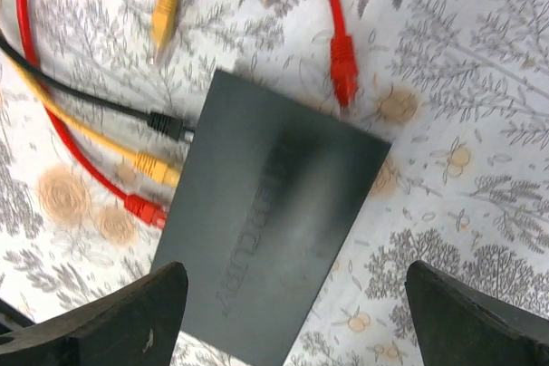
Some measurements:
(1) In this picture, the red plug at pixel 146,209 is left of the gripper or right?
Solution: It's left for the red plug at pixel 146,209.
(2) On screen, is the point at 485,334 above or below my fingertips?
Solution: In the frame, the point at 485,334 is below the fingertips.
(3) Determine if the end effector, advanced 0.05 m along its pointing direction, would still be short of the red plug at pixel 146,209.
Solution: Yes
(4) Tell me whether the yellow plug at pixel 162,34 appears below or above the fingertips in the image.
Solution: The yellow plug at pixel 162,34 appears above the fingertips in the image.
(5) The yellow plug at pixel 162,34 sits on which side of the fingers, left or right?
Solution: Left.
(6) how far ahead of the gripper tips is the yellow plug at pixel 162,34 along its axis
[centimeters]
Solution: Still 13.7 cm.
